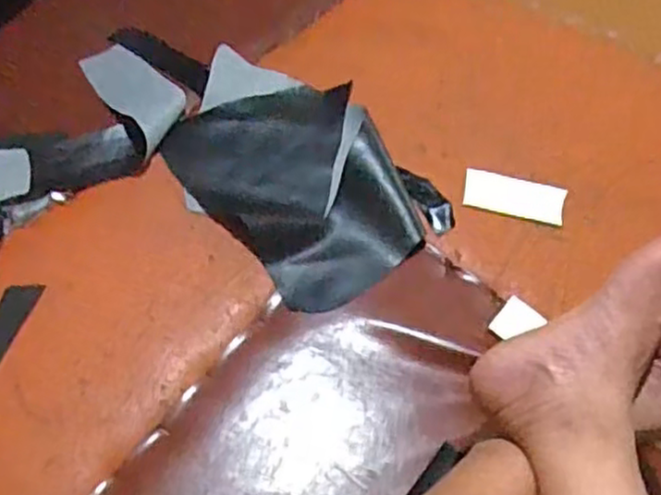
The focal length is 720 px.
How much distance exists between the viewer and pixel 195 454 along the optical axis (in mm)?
670

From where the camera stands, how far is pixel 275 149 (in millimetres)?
884

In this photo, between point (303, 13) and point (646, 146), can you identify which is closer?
point (646, 146)

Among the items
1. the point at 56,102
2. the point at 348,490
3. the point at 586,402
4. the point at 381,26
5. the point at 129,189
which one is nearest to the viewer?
the point at 586,402

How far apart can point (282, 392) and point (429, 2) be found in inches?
25.59

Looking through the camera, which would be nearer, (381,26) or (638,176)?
(638,176)

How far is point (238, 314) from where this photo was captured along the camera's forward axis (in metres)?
0.751

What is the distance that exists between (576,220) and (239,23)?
1.824 feet

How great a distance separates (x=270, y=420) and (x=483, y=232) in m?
0.327

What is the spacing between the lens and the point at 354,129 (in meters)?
0.871

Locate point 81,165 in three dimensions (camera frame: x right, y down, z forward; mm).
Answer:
(-298, -98, 856)

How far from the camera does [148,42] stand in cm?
100.2

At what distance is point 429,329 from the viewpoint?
75.5 centimetres

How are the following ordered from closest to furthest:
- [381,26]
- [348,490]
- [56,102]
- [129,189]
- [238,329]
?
[348,490] → [238,329] → [129,189] → [56,102] → [381,26]

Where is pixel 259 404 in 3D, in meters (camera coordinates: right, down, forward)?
(-0.069, 0.151, 0.695)

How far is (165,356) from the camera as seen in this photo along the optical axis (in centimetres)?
72.2

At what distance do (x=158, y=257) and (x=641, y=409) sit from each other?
1.624 feet

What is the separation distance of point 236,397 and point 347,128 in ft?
1.199

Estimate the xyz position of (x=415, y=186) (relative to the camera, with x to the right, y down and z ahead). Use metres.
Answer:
(0.099, -0.072, 0.846)

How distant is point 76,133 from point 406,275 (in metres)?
0.452

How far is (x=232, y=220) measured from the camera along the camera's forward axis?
819 mm

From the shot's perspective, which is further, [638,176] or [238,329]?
[638,176]

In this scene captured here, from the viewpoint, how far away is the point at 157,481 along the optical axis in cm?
65.4
